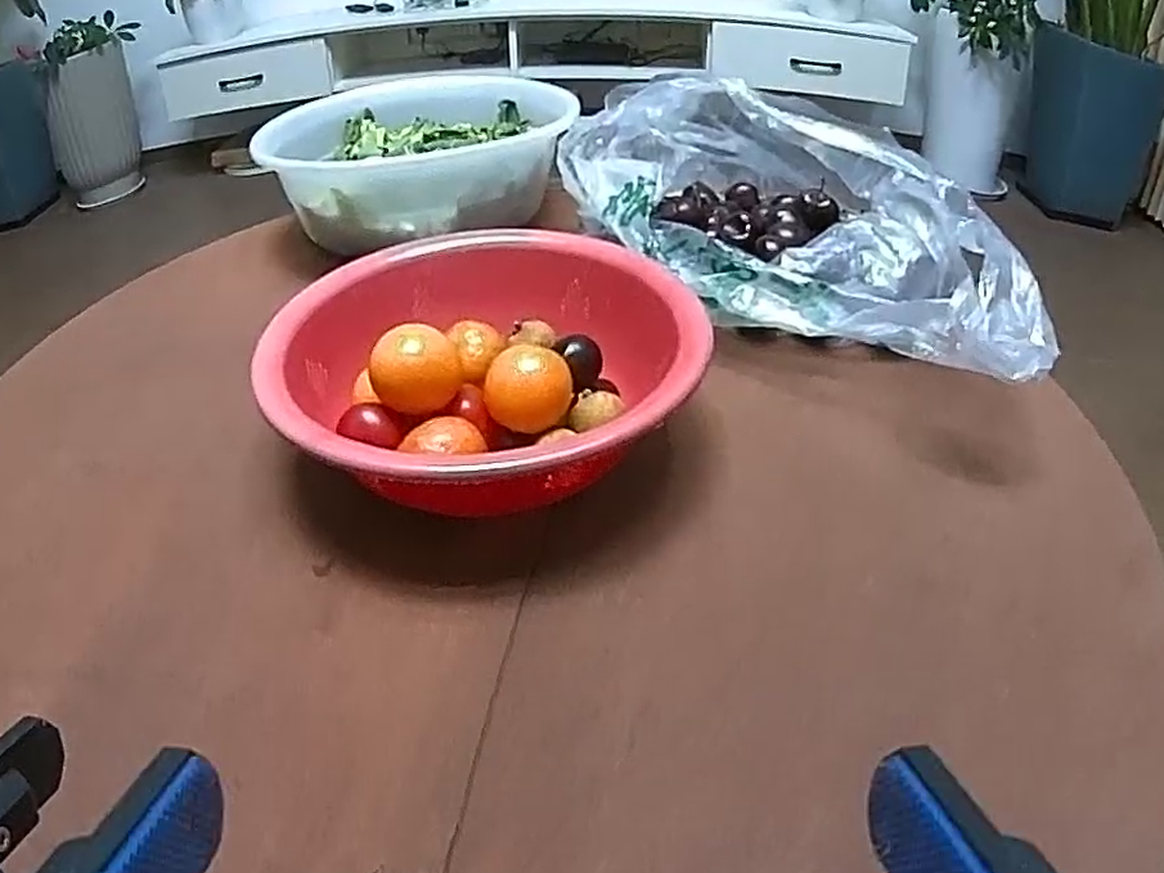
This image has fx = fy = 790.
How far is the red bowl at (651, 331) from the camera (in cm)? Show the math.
Actual span ≈ 18.4 cm
Opposite edges: (265, 415), (711, 330)
Span in pixels = √((711 − 265)² + (415 − 330)²) = 454 px
Depth = focal length × actual span ÷ span in pixels = 790 × 18.4 ÷ 454 = 32.0 cm
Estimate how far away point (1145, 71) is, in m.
1.34
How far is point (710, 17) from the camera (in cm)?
162.2
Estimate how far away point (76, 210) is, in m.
2.06
